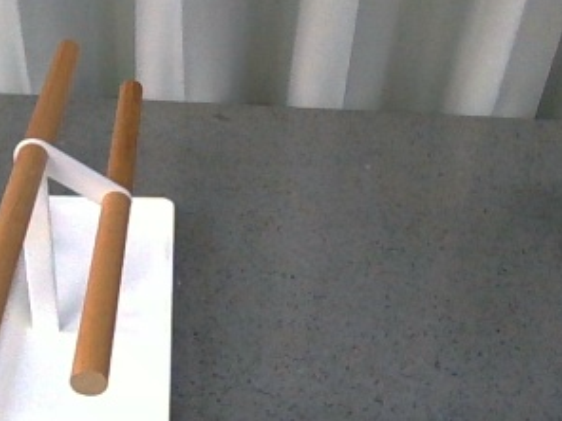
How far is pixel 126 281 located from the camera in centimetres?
48.6

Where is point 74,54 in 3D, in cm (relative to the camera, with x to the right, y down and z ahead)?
(-12.7, -9.6, 45.2)

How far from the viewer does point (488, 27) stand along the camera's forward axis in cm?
68.1

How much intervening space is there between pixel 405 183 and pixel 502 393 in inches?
8.36

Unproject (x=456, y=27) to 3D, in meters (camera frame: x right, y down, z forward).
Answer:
(0.160, -0.168, 0.699)

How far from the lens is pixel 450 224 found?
58.2 cm

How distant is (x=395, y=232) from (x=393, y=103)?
211 millimetres

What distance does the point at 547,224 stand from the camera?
1.956ft

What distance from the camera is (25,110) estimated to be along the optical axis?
65.7 cm

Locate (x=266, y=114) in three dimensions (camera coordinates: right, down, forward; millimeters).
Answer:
(-14, -88, 693)

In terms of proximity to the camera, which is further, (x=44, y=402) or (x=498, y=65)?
(x=498, y=65)

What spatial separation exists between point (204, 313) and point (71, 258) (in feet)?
0.323

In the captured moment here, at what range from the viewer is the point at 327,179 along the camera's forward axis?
616mm

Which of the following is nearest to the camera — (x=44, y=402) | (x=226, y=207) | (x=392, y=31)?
(x=44, y=402)

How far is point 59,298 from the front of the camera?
1.531ft

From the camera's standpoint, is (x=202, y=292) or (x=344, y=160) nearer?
(x=202, y=292)

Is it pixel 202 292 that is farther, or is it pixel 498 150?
pixel 498 150

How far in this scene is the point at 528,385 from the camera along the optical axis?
462 mm

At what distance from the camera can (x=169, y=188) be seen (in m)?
0.580

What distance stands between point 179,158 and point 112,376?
236 millimetres

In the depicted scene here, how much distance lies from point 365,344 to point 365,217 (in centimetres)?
13.0

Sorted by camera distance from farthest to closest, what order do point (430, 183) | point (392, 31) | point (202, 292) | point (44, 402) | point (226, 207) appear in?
point (392, 31) > point (430, 183) > point (226, 207) > point (202, 292) > point (44, 402)

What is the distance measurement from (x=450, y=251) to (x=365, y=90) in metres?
0.212
